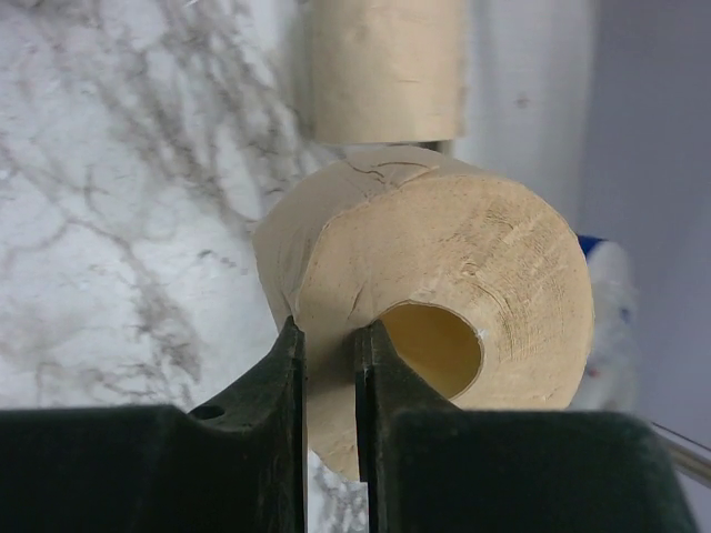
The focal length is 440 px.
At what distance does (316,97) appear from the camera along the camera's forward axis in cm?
31.9

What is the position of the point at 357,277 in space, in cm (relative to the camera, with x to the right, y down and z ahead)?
(0.0, 0.3, 13.1)

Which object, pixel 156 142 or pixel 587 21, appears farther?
pixel 587 21

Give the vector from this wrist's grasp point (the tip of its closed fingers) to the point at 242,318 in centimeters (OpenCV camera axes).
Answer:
(-9.1, 2.4, 22.2)

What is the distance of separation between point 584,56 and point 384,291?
1.443ft

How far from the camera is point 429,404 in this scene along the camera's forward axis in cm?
7.4

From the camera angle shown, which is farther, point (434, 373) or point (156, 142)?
point (156, 142)

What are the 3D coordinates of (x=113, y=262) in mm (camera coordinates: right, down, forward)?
(-171, -4, 305)

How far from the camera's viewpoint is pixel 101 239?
0.976ft

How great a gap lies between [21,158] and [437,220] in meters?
0.268

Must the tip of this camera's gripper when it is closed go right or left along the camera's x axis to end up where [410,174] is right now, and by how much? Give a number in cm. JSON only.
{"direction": "right", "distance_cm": 2.3}

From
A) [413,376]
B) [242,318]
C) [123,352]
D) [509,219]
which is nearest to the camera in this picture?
[413,376]

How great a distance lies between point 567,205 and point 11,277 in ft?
1.673

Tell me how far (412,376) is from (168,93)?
28.9 centimetres

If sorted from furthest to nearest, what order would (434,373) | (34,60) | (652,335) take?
(652,335) > (34,60) > (434,373)

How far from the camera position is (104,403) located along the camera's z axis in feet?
1.066

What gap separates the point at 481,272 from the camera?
0.139 metres

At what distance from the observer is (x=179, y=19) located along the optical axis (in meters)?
0.290

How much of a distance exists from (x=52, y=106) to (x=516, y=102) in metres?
0.362

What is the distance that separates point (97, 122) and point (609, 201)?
1.828 feet

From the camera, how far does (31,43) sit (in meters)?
0.252

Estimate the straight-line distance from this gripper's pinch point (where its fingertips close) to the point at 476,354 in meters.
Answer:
0.049

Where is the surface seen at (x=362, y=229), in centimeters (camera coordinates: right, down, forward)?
(0.1, -1.1, 12.8)

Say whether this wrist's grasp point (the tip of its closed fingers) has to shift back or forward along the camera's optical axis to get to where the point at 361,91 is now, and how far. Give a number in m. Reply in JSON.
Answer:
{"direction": "forward", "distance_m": 0.136}

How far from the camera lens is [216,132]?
1.055ft

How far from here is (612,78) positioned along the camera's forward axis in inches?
19.49

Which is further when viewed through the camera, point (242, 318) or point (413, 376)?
point (242, 318)
